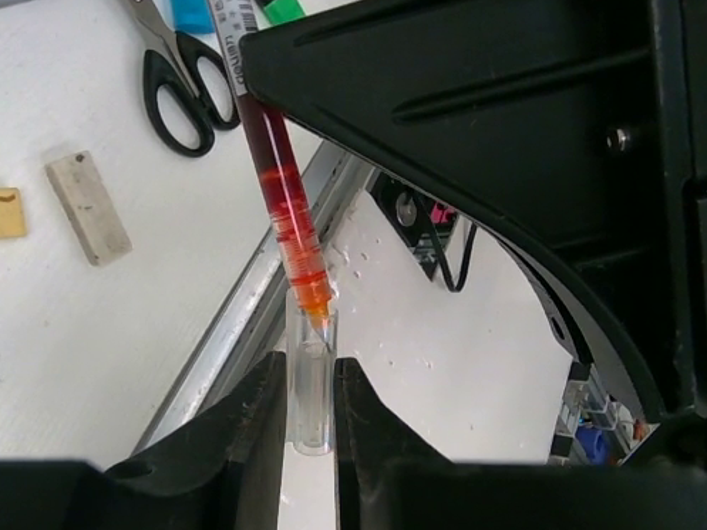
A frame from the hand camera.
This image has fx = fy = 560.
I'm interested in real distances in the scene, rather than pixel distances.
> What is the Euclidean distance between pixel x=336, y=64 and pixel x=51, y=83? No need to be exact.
Looks like 21cm.
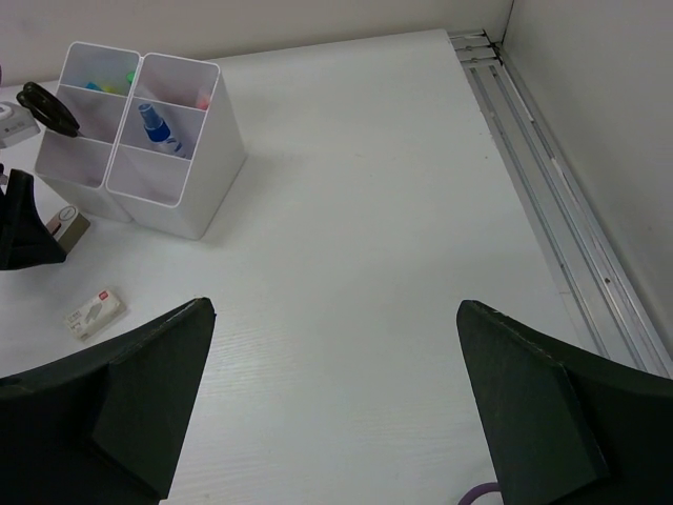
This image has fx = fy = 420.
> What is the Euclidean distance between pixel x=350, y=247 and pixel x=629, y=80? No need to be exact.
Looks like 35cm.
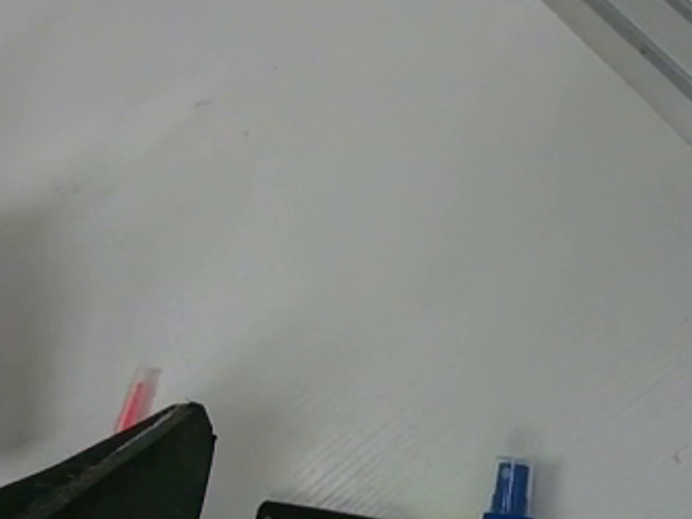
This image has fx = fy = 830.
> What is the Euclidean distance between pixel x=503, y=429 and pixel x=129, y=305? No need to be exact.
Looks like 21cm.
